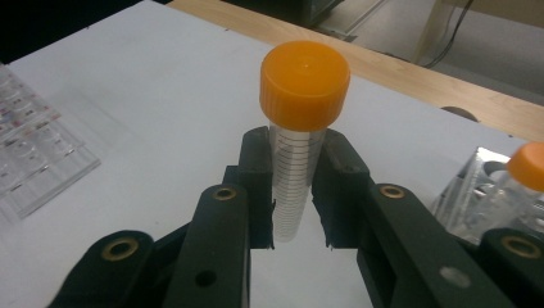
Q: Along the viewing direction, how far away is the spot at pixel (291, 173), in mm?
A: ~86 mm
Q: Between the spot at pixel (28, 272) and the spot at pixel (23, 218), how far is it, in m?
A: ~0.055 m
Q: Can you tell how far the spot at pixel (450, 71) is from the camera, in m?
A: ~1.420 m
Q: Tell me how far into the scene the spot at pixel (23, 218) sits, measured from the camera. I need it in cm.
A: ~25.0 cm
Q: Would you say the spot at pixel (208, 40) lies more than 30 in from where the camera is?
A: no
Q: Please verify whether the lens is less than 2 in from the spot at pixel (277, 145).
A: no
